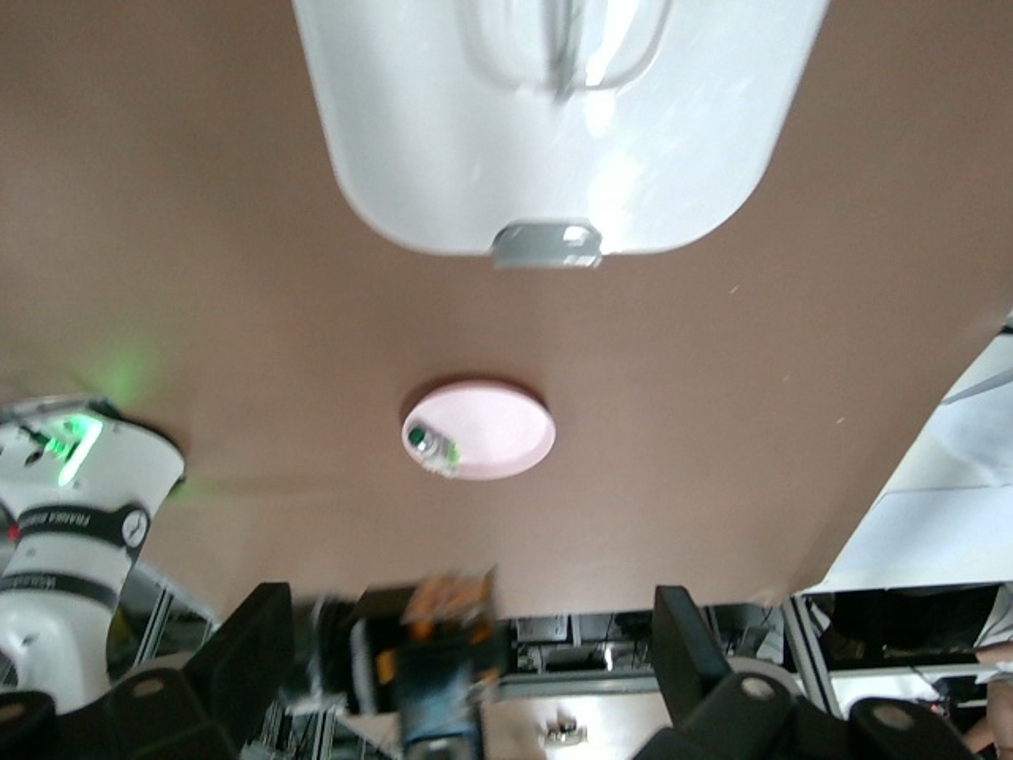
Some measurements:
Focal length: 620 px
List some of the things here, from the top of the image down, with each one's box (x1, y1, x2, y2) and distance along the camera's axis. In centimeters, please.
- pink plate: [402, 382, 556, 480], 73.2 cm
- small clear plastic bottle: [407, 423, 461, 478], 74.9 cm

